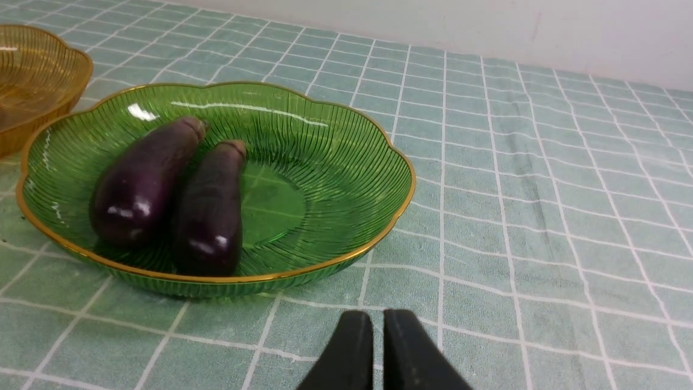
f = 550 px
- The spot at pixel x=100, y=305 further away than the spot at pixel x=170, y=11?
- nope
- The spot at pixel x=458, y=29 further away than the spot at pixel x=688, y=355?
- yep
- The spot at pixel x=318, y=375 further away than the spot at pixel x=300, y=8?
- nope
